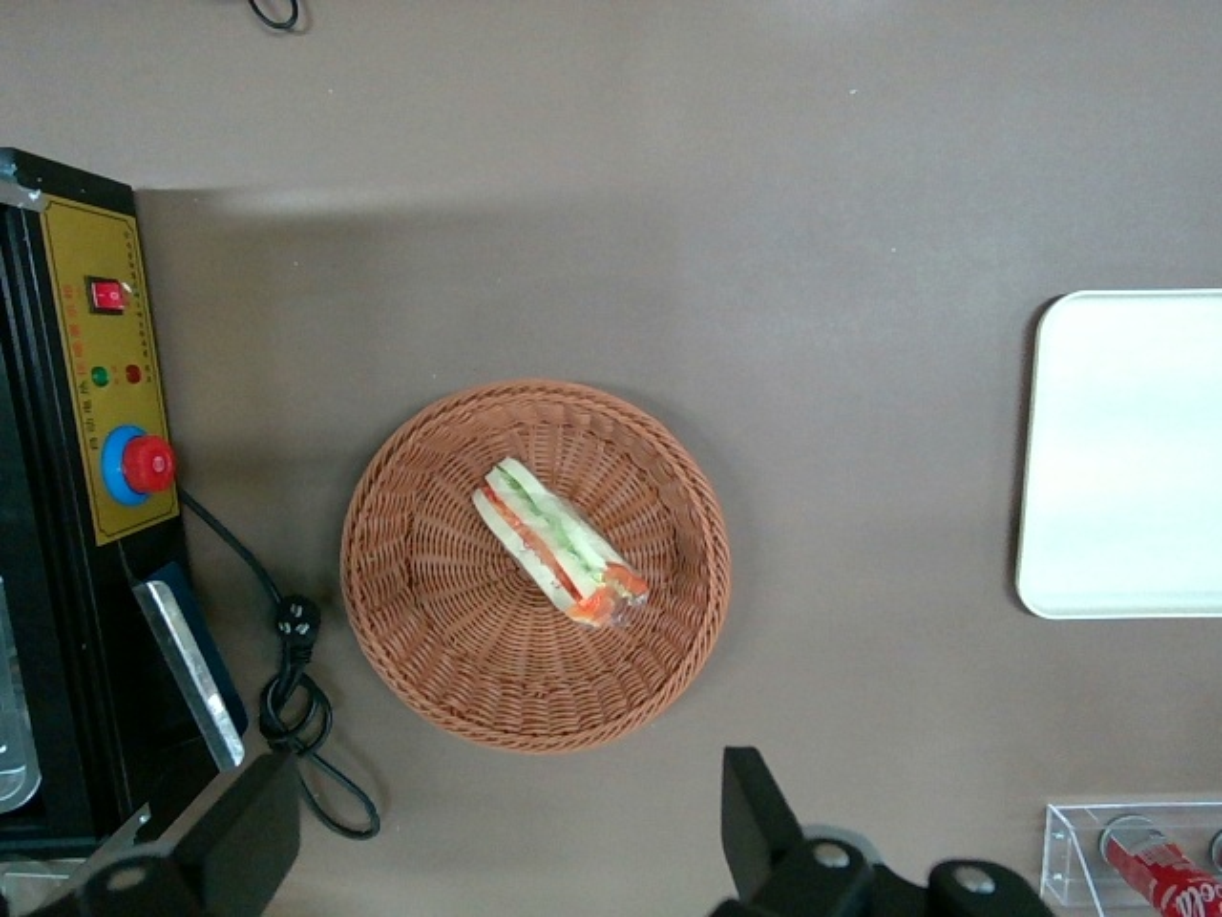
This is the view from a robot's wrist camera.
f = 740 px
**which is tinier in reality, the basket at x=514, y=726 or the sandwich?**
the sandwich

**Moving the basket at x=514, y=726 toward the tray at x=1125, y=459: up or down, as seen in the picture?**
up

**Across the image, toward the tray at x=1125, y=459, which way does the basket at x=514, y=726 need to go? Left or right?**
right

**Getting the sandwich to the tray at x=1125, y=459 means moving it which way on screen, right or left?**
right

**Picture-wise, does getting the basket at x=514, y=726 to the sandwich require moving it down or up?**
up

